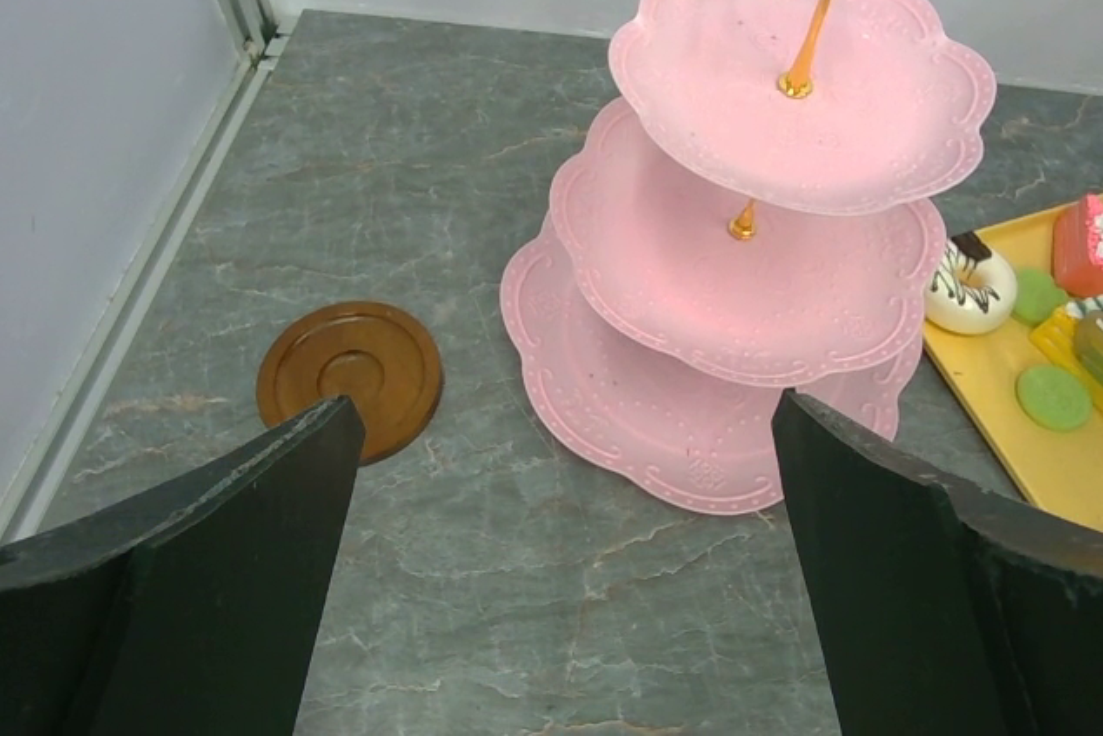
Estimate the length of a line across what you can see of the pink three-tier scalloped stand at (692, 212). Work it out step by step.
Physical size: about 19.5 cm
Edge pixels: (560, 168), (921, 288)
Apparent size = sqrt((921 - 560)^2 + (288 - 168)^2) = 380 px
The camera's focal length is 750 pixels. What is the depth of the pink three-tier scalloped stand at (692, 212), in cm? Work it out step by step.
Depth = focal length * physical size / apparent size = 750 * 19.5 / 380 = 38.5 cm
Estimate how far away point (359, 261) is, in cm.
51.2
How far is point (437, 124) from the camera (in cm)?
58.5
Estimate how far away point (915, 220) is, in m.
0.40
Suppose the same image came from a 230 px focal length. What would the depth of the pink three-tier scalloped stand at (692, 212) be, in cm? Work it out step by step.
Depth = focal length * physical size / apparent size = 230 * 19.5 / 380 = 11.8 cm
